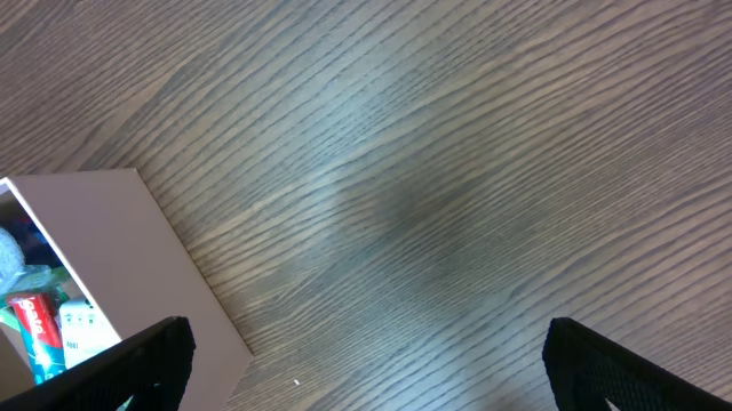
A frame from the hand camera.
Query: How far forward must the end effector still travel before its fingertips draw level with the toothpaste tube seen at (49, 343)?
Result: 148 mm
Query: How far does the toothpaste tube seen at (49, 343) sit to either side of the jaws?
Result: left: 252 mm
